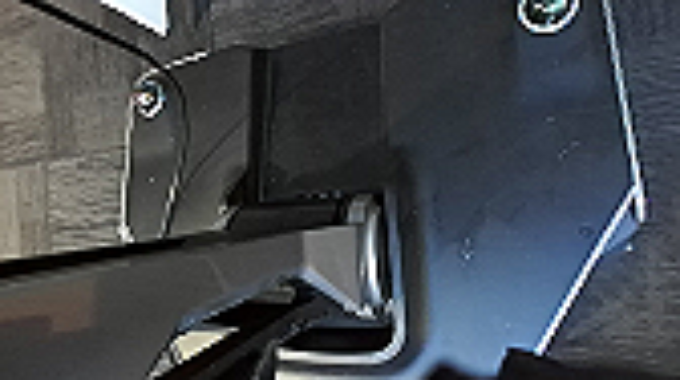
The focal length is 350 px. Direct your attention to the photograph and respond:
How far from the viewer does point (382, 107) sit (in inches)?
18.15

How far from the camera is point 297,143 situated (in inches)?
19.52

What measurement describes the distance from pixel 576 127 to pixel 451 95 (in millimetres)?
128

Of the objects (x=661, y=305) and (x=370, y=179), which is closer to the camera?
(x=370, y=179)

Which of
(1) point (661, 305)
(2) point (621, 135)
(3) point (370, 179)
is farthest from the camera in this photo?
(1) point (661, 305)

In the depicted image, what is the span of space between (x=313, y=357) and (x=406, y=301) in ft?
0.398

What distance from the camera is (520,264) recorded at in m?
0.352

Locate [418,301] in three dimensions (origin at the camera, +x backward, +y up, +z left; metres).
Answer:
(-0.379, -0.116, -0.095)

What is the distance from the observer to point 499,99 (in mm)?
382

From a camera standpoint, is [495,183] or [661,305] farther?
[661,305]

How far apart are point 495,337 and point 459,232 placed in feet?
0.357

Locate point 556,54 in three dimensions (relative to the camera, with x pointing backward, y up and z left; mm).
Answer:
(-367, 145, -237)

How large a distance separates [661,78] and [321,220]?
22.57 inches

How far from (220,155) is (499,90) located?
0.366m

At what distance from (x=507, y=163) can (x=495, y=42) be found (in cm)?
13.9

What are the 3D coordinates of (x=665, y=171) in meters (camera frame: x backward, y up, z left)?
(-0.522, 0.032, -0.500)

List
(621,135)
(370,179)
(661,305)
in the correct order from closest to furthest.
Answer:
(621,135)
(370,179)
(661,305)

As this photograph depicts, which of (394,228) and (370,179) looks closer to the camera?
(394,228)

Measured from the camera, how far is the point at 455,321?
0.365m

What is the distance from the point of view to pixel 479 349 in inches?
13.92

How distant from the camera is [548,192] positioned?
35.3cm

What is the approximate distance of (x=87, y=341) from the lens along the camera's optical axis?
0.354ft

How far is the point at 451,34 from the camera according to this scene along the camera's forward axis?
411 millimetres
